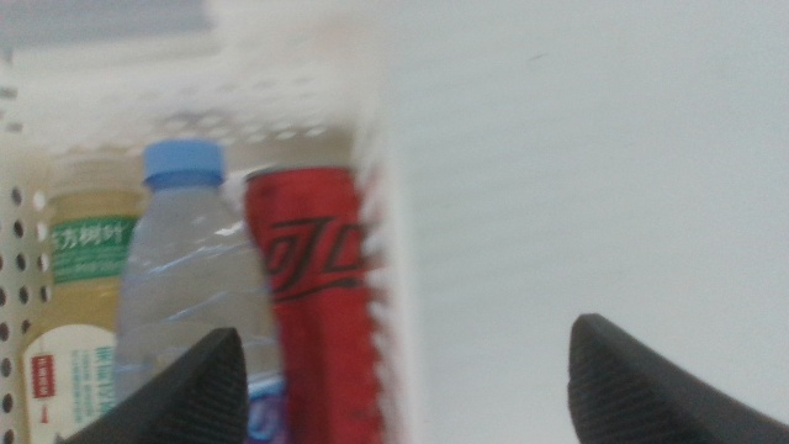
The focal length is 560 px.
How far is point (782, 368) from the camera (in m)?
0.312
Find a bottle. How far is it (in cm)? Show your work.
Position in the image: (192, 290)
Edges: (121, 291), (264, 291)
Size in the image = 264 - 121 = 143 px
Actual size ≈ 5.2 cm
Distance from the camera = focal length × actual size / size in the image = 560 × 5.2 / 143 = 20.4 cm
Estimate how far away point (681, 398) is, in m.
0.083
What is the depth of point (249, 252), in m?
0.219
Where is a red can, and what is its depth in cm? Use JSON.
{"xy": [302, 201], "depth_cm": 24.6}
